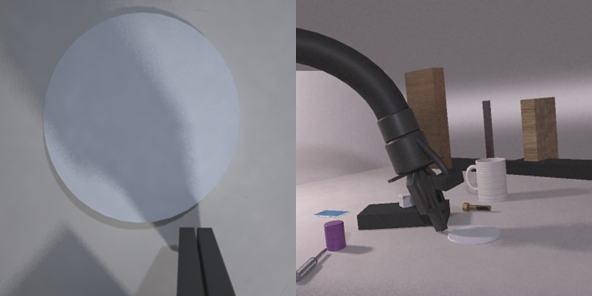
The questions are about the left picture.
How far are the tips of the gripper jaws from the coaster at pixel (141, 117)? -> 65 mm.
